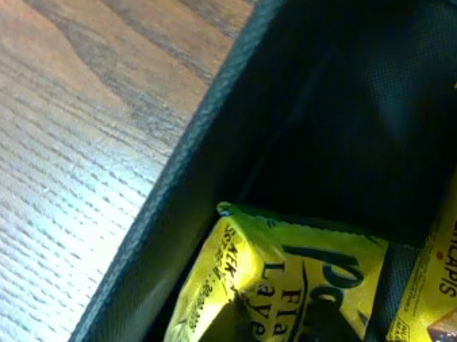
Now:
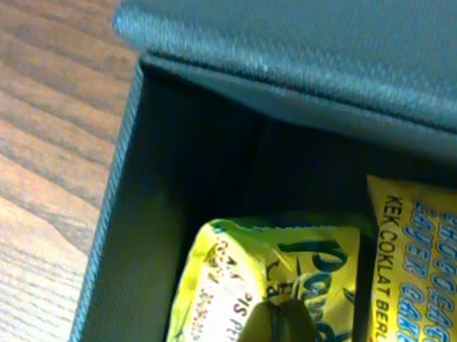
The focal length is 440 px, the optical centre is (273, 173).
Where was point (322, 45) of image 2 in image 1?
out of view
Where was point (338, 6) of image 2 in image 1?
out of view
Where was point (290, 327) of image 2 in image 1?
on the gripper
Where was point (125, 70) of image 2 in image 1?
out of view
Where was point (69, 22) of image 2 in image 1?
out of view
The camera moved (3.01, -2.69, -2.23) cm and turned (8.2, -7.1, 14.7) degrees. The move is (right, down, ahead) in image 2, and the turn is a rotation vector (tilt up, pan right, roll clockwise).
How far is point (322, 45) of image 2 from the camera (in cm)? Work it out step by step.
In image 1: out of view, so can't triangulate
Depth by eye ≈ 6.1 cm
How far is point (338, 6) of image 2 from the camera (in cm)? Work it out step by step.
In image 1: out of view, so can't triangulate
Depth by eye ≈ 6.3 cm
